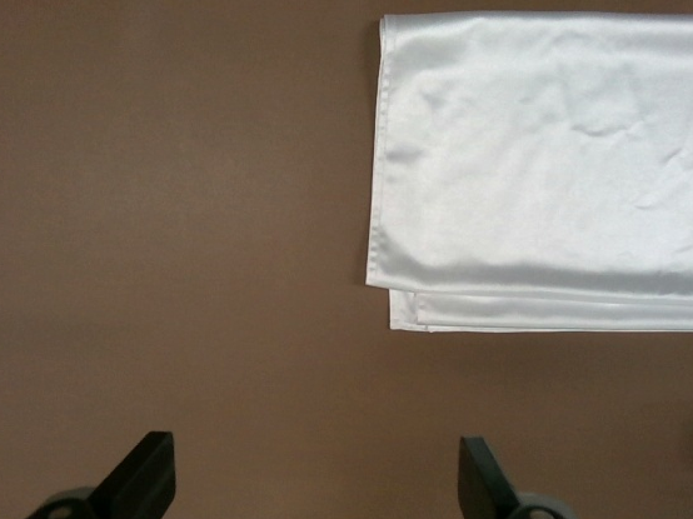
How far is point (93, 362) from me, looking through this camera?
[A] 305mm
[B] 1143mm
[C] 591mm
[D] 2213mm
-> [C]
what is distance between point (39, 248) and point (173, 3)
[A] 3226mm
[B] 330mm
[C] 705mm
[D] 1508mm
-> [B]
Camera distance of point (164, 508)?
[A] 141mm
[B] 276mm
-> [A]
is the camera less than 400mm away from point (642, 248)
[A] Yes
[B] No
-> [B]
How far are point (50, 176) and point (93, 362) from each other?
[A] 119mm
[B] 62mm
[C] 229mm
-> [C]
